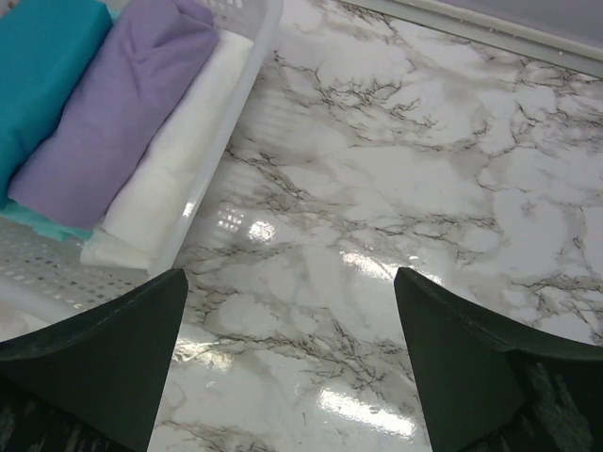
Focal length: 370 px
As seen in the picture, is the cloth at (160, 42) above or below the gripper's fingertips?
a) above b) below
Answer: a
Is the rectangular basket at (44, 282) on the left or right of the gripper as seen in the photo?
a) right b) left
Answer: b
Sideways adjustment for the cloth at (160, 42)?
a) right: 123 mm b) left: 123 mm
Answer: b
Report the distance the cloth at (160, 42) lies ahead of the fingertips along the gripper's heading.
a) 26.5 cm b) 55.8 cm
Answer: a
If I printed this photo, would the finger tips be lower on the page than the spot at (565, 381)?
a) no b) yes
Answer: a
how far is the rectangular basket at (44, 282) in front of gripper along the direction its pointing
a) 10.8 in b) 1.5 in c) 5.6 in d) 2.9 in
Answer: c
